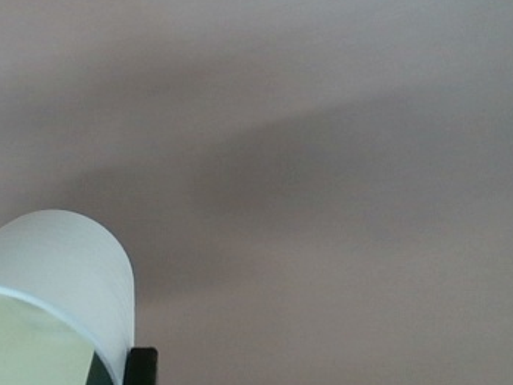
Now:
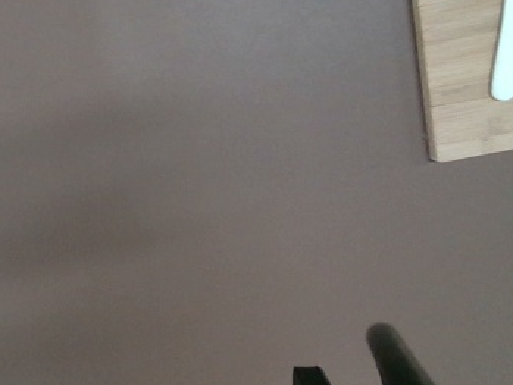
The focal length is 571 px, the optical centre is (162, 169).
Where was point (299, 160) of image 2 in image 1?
out of view
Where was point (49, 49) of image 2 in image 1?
[64, 71]
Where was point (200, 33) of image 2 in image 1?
[356, 18]
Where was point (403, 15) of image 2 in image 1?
out of view
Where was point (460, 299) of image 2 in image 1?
out of view
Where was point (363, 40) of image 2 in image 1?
out of view
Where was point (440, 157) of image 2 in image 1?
out of view
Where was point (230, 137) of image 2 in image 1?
[419, 218]
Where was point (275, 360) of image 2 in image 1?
out of view
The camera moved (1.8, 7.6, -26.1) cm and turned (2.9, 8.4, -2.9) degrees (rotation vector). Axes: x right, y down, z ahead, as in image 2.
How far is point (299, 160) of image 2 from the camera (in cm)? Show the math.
In image 1: out of view, so can't triangulate
Depth by eye ≈ 56.1 cm
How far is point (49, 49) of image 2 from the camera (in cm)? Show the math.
In image 1: (64, 71)
Lens distortion: small
Without the rotation = (64, 71) rotated by (-2.9, -8.4, 2.9) degrees = (-19, 90)
Shift in x = -19 − 49 = -68 px
Pixels from centre = -19 − 162 = -181 px
Depth = (focal length × move right − pixels from centre × move ahead) / shift = (571 × 1.8 − (-181) × (-26.1)) / (-68) = (1027.8 − 4724.1) / (-68) = -3696.3 / (-68) = 54.4 cm
